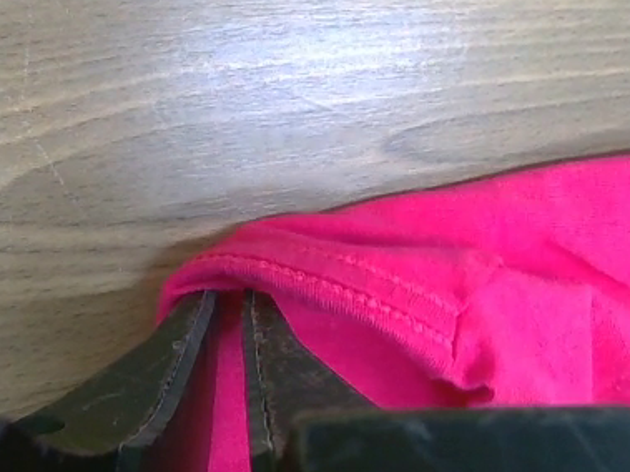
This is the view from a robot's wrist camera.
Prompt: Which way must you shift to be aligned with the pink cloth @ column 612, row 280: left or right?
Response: right

